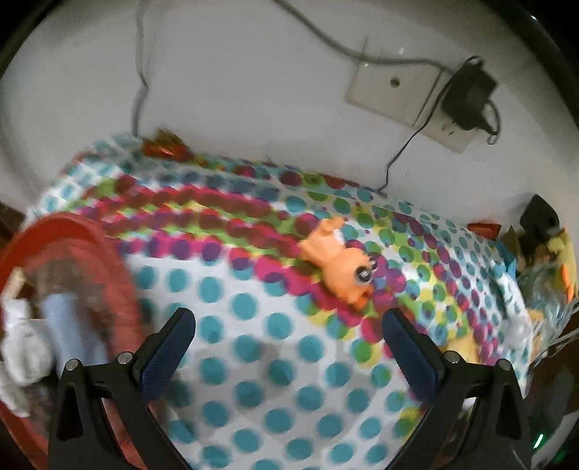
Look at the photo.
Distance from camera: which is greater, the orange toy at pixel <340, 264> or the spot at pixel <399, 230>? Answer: spot at pixel <399, 230>
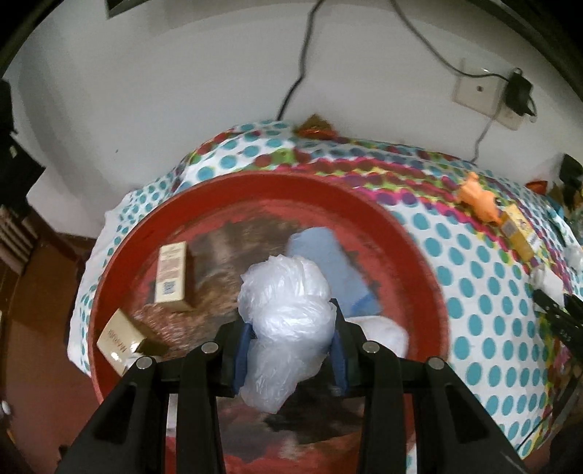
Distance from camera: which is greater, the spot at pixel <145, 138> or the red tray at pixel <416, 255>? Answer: spot at pixel <145, 138>
